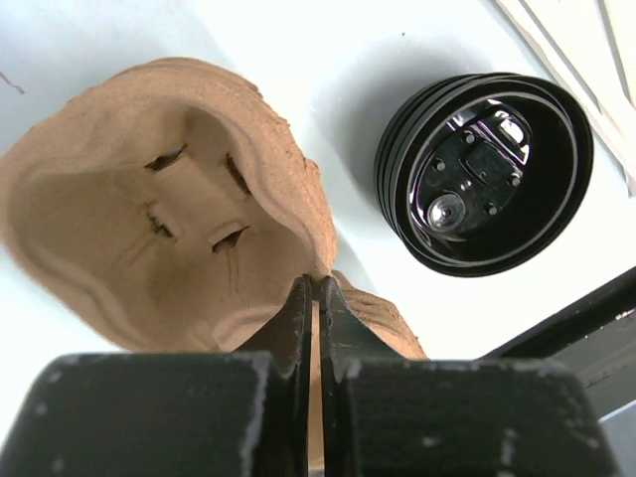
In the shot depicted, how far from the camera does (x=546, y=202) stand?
0.601ft

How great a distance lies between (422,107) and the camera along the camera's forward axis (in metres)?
0.165

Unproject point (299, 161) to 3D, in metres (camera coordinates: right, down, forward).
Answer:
(-0.008, -0.028, 0.135)

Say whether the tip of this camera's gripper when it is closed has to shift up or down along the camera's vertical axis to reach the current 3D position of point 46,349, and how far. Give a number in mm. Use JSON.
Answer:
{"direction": "down", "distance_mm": 44}

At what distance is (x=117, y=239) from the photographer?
6.28 inches

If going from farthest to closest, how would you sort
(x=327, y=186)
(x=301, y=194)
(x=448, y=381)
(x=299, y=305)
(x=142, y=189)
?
1. (x=327, y=186)
2. (x=142, y=189)
3. (x=301, y=194)
4. (x=299, y=305)
5. (x=448, y=381)

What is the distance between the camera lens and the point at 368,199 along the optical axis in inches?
8.43

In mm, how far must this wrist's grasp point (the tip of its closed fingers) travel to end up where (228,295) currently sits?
43

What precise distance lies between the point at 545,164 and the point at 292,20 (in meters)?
0.132

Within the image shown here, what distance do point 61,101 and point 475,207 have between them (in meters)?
0.193

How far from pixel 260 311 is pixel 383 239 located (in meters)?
0.099

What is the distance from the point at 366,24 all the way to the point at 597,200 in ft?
0.609

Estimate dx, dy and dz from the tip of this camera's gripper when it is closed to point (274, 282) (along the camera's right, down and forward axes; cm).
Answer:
(-1.7, -0.1, 1.1)

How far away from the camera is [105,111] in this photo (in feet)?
0.396

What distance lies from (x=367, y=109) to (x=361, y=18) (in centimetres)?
4.0

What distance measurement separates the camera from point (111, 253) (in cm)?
15.6

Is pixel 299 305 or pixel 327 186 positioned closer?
pixel 299 305

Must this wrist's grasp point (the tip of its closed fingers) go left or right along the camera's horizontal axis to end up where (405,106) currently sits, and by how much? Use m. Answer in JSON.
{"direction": "right", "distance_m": 0.041}

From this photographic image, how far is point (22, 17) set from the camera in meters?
0.149

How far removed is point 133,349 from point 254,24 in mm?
143

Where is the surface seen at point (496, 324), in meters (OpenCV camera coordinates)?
(0.127, 0.060, 0.281)

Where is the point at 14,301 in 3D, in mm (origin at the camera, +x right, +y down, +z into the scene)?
(-161, 31, 202)

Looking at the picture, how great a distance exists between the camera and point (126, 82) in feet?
0.384

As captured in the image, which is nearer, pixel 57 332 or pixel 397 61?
pixel 397 61

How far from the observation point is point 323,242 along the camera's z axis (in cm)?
14.0

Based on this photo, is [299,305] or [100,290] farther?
[100,290]

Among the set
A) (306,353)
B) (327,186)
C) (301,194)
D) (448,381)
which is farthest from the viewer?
(327,186)
